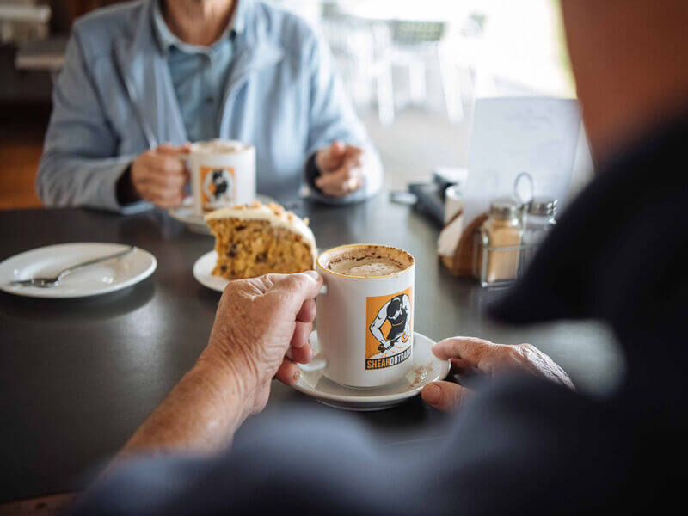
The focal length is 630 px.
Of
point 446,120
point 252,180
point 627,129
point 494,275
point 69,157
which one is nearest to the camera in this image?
point 627,129

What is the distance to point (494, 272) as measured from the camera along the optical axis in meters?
1.06

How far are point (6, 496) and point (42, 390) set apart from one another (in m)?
0.19

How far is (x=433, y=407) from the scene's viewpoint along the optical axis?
72 centimetres

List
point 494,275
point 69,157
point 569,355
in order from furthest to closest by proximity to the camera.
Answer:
point 69,157, point 494,275, point 569,355

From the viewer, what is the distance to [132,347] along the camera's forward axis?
857mm

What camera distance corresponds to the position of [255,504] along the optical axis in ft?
1.79

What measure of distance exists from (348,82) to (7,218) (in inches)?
228

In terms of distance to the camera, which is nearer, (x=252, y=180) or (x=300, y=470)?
(x=300, y=470)

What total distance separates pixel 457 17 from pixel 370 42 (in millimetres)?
1086

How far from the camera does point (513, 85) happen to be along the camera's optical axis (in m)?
6.80

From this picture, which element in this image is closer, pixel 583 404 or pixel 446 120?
pixel 583 404

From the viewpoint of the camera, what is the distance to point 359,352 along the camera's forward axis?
2.36 feet

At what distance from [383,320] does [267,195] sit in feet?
3.68

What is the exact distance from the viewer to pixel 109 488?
1.79ft

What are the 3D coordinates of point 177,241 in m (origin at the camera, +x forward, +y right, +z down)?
(1.28, -0.34, -0.03)

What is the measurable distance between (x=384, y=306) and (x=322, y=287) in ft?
0.25

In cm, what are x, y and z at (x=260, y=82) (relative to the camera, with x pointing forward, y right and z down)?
(181, -24, -51)

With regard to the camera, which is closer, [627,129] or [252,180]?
[627,129]

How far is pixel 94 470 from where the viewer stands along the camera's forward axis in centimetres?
62

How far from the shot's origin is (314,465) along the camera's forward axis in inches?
22.8

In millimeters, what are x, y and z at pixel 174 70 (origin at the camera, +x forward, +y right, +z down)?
(1795, -487, -536)

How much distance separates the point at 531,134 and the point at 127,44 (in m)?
1.19
